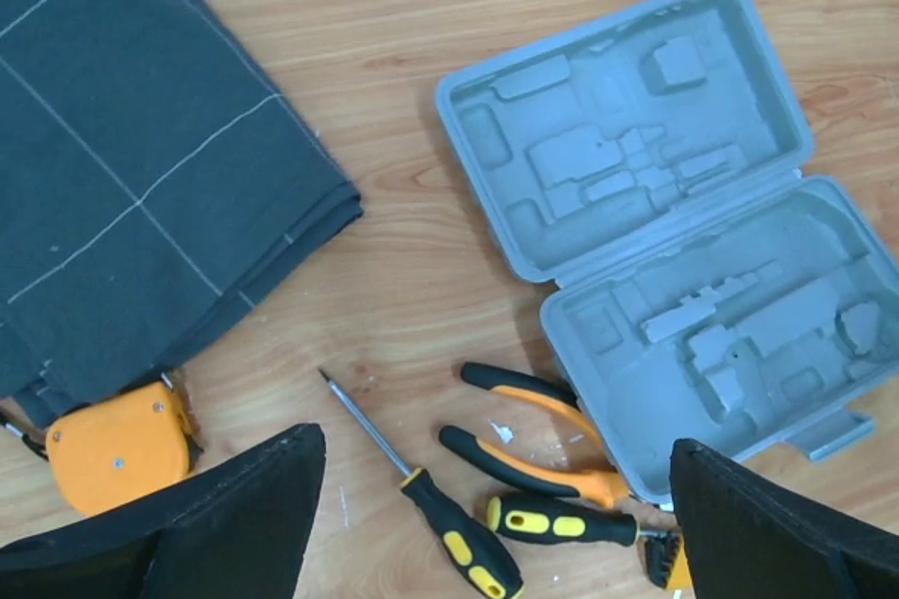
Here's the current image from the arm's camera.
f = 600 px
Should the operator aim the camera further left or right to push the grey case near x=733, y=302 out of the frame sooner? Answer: Left.
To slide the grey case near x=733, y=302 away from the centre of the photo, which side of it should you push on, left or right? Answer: Left.
